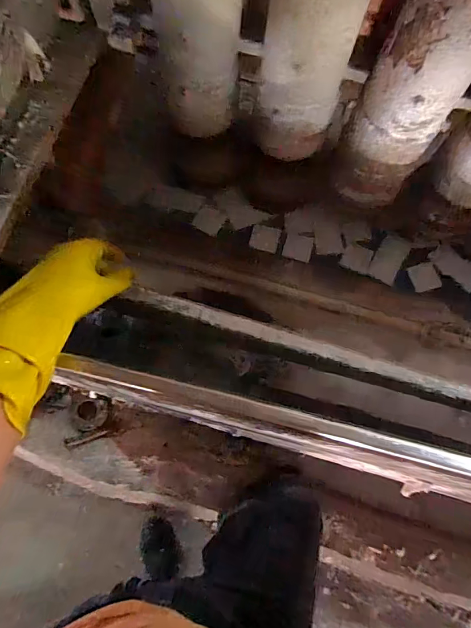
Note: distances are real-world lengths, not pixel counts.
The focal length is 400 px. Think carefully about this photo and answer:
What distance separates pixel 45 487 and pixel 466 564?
1048mm

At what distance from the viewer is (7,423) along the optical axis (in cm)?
31.2

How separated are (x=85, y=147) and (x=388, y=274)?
20.99 inches

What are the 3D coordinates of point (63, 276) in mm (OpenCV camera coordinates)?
(-169, -37, 393)

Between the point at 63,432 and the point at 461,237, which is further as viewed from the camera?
the point at 63,432

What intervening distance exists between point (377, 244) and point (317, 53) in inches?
13.28

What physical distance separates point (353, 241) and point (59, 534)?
3.249 ft

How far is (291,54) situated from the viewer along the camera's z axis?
1.350 ft

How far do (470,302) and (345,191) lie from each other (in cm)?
27.7

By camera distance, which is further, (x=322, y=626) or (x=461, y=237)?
(x=322, y=626)

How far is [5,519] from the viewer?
971 millimetres

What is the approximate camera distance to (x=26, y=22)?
1.381 feet

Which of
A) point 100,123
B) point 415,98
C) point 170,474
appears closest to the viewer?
point 415,98

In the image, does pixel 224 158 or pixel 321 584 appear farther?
pixel 321 584

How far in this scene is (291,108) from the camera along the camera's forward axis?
472 millimetres

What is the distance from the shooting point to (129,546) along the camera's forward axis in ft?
3.363

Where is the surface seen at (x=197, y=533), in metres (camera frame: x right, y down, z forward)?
(-0.098, 0.564, 1.034)

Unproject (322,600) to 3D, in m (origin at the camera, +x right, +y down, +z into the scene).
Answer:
(0.224, 0.738, 1.034)

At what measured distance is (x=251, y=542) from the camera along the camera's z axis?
0.641 metres

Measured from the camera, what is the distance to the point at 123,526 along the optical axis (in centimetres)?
103.6

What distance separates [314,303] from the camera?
26.10 inches

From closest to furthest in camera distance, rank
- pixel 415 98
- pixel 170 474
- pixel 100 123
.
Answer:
pixel 415 98, pixel 100 123, pixel 170 474

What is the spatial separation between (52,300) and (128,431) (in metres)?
0.737
